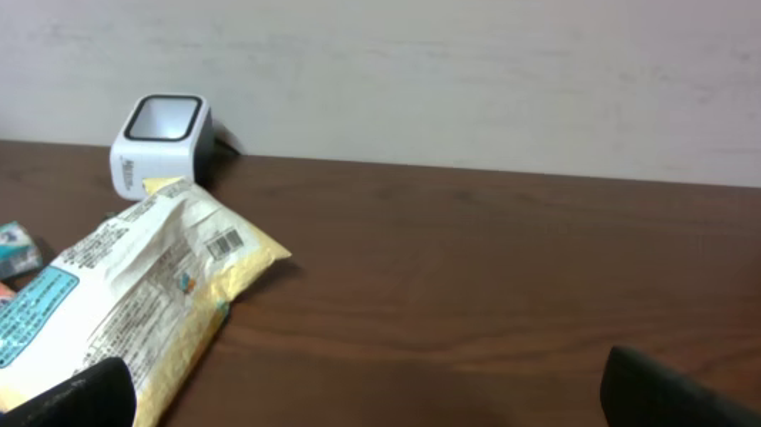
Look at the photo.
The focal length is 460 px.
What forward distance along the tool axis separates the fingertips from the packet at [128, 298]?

Something like 6.2 in.

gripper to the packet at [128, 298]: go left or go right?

My answer: left.

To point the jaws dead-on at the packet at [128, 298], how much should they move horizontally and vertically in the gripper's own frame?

It's 5.4 in to the left and 3.2 in down.

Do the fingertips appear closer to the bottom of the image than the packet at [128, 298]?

Yes.

